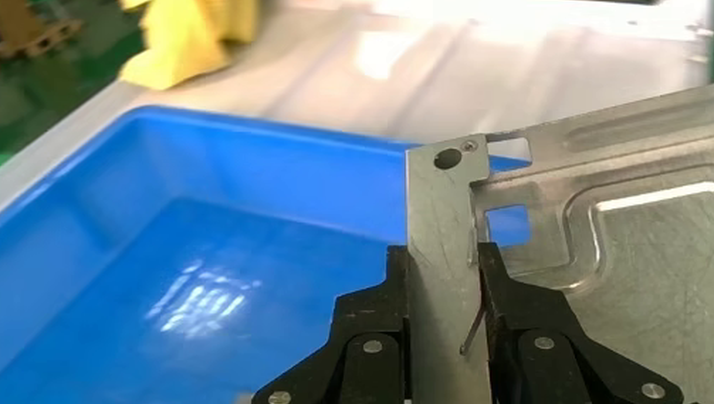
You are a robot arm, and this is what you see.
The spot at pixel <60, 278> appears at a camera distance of 39 centimeters.
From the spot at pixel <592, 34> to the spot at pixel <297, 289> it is 38 centimeters.
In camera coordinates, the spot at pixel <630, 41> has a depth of 54 centimeters.
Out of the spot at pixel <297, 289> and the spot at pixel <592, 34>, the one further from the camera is the spot at pixel <592, 34>.
